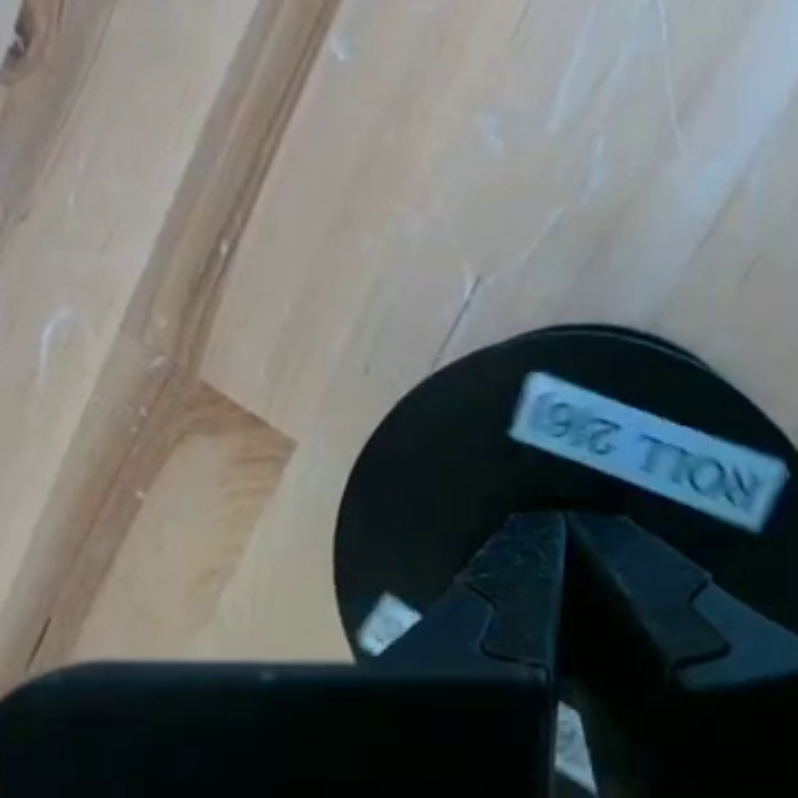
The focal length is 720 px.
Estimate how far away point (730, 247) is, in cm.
11.8
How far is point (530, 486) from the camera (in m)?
0.094
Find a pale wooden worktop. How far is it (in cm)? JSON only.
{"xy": [89, 267], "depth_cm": 13.8}
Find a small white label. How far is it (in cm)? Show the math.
Location: (650, 448)
Endpoints: (520, 405), (776, 499)
Apparent size = sqrt((776 - 520)^2 + (499 - 405)^2) = 273 px
Physical size: about 3.5 cm
Depth = focal length * physical size / apparent size = 720 * 3.5 / 273 = 9.2 cm
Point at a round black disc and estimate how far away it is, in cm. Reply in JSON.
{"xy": [424, 477], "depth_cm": 9.8}
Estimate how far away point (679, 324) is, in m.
0.120
